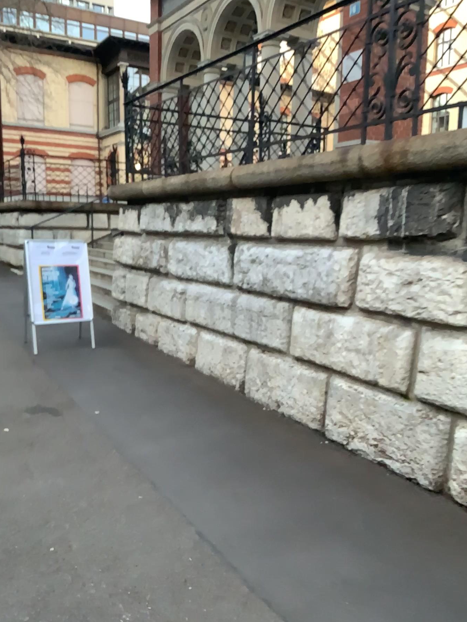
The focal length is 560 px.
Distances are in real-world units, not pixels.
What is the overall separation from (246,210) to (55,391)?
85.1 inches

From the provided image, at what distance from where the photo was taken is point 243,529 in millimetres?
2704

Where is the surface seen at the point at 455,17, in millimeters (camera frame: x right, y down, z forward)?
(1216, -1608, 3049)

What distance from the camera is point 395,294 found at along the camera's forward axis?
11.0 feet

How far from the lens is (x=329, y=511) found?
9.44ft

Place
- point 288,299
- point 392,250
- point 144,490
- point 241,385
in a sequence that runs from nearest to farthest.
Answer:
1. point 144,490
2. point 392,250
3. point 288,299
4. point 241,385

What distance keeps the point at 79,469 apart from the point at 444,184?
2661 mm

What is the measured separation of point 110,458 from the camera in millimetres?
3431

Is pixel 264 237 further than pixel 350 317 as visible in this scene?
Yes

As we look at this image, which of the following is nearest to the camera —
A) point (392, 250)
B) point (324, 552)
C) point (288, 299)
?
point (324, 552)

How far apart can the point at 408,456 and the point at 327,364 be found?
2.87 feet

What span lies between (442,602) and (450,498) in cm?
87

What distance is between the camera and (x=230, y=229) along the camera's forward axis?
4.89 m

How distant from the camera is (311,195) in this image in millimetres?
4072

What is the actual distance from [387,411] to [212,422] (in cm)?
130

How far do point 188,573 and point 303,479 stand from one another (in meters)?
1.06

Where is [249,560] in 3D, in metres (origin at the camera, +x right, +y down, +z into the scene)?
(0.07, 1.10, 2.46)

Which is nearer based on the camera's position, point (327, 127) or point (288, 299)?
point (327, 127)

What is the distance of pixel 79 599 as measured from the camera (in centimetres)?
218

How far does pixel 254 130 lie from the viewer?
15.5 ft

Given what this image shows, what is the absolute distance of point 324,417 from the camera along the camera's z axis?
12.8 feet

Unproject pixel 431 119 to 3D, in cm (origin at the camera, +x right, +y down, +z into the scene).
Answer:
(111, -107, 311)

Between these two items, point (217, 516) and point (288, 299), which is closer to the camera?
point (217, 516)
